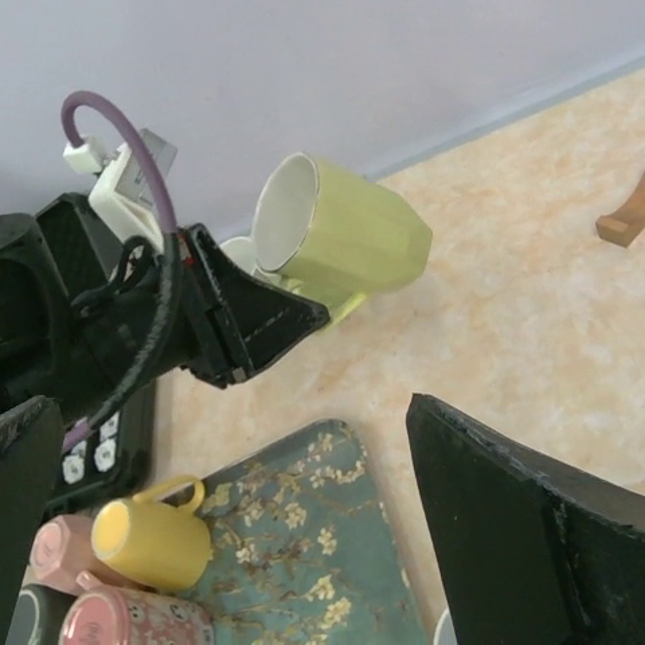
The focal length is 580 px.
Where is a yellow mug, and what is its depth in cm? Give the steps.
Position in the image: (147, 534)
Edge pixels: (93, 544), (208, 529)
Apparent size = √((208 - 93)² + (544 - 529)²) = 116 px
Actual size ≈ 11.8 cm
Depth = focal length · actual size / apparent size = 580 · 11.8 / 116 = 59.0 cm
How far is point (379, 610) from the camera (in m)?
0.474
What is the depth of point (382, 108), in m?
0.661
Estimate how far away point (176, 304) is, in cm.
32.2
